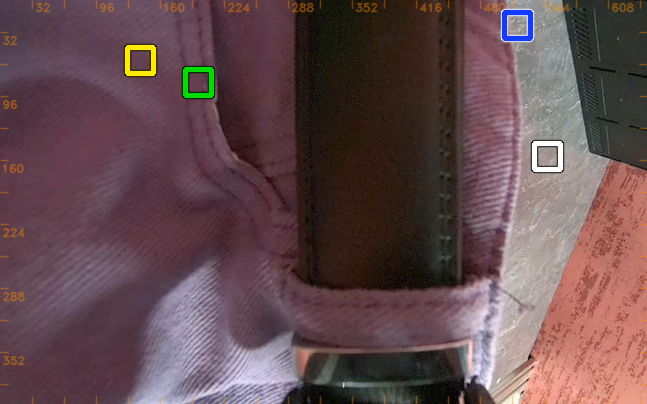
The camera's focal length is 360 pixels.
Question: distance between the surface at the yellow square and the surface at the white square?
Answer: Straight line: 40.5 cm.

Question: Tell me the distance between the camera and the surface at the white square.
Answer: Roughly 37.3 cm from the viewpoint.

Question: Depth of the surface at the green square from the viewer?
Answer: 9.9 cm from the camera.

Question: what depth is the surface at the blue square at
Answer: It's roughly 26.3 cm from the lens.

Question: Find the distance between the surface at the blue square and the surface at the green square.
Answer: Straight line: 26.6 cm.

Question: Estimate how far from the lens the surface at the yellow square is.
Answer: Around 9.6 cm.

